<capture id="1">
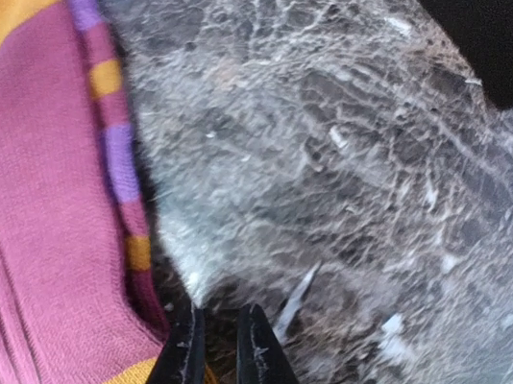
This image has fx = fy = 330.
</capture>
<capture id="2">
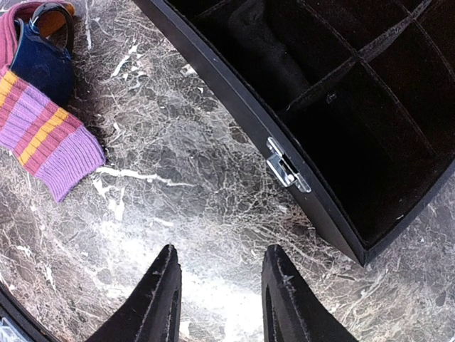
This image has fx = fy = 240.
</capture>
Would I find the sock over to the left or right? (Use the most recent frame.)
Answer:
left
